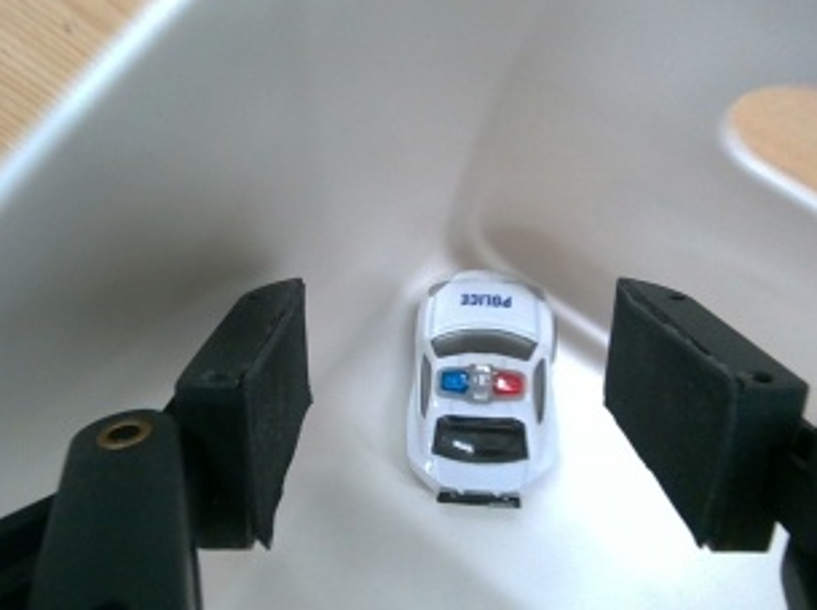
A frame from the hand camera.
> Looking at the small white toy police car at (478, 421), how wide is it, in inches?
1.4 in
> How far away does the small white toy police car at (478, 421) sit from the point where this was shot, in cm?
14.7 cm
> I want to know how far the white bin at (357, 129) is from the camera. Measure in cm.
9.1 cm
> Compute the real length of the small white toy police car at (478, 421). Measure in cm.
6.4 cm
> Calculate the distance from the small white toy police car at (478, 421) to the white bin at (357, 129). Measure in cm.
8.5 cm
